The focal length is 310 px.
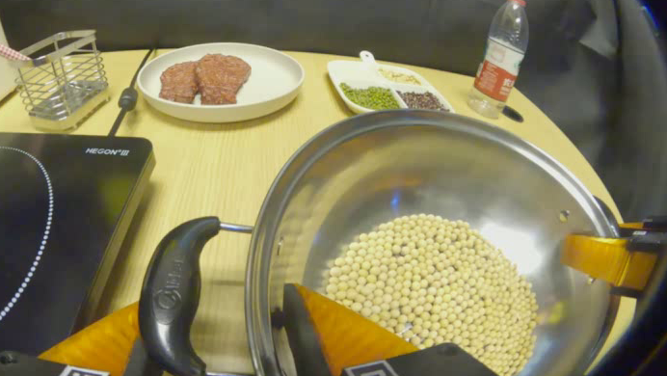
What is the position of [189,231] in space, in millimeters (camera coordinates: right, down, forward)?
(-63, 24, 127)

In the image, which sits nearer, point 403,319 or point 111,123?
point 403,319

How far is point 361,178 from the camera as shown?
21.9 centimetres

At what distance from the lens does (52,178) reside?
14.1 cm

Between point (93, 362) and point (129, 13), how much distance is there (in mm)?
581

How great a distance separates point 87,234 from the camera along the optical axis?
12.8cm

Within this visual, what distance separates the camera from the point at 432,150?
0.235m

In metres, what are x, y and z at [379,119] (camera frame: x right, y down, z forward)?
(0.032, -0.050, 0.200)

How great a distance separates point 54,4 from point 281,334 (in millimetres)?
672

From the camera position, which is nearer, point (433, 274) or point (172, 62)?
point (433, 274)

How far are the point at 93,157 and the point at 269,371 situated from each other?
19.4cm

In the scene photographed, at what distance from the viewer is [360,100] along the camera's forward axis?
36.1 centimetres

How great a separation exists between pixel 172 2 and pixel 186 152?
358mm

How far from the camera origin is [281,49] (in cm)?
49.9

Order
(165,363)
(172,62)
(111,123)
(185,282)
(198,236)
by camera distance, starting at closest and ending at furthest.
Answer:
(165,363) < (185,282) < (198,236) < (111,123) < (172,62)

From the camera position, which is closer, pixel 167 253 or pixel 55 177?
pixel 167 253

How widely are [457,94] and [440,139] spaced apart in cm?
30.5

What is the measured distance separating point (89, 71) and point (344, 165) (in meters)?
0.365

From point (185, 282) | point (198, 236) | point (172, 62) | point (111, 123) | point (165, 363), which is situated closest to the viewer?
point (165, 363)

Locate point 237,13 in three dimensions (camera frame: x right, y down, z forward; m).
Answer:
(-0.139, -0.334, 0.426)

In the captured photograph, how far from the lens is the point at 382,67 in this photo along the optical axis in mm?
451

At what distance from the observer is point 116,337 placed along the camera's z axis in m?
0.081

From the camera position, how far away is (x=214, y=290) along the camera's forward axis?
18.6 cm
